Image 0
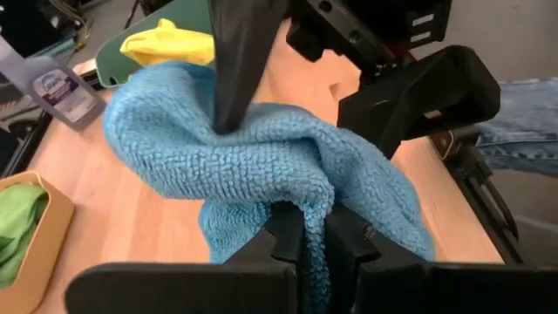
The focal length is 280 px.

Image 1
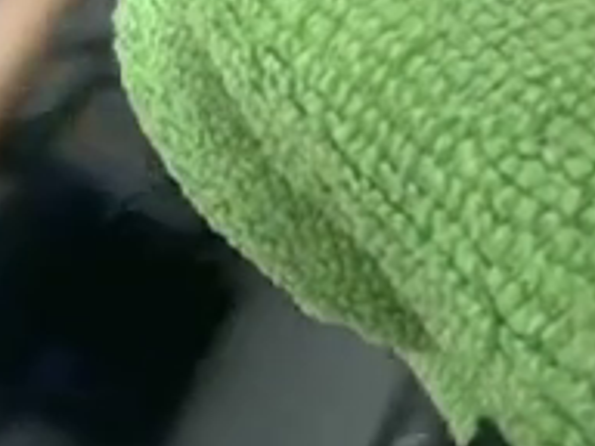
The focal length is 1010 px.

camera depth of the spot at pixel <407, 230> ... 0.075 m
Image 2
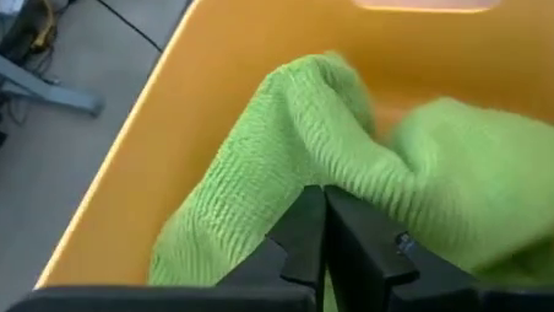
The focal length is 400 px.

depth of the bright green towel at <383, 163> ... 0.102 m
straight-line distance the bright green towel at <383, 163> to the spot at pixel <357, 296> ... 0.037 m
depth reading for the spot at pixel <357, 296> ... 0.078 m
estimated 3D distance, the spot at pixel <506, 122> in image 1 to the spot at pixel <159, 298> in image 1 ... 2.692 m
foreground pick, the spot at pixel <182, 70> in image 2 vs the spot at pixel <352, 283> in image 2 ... the spot at pixel <352, 283> in image 2
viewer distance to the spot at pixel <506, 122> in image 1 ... 0.073 m
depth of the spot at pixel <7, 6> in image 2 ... 2.436 m
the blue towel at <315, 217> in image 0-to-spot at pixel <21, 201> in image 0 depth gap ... 0.327 m
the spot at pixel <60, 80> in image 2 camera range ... 2.104 m
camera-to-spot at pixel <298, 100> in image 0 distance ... 0.464 m
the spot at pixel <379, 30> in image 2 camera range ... 0.152 m
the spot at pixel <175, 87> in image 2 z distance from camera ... 0.146 m
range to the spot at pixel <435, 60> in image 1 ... 0.076 m
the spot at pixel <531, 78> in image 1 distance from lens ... 0.073 m
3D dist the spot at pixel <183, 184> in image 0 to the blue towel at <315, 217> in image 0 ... 0.044 m
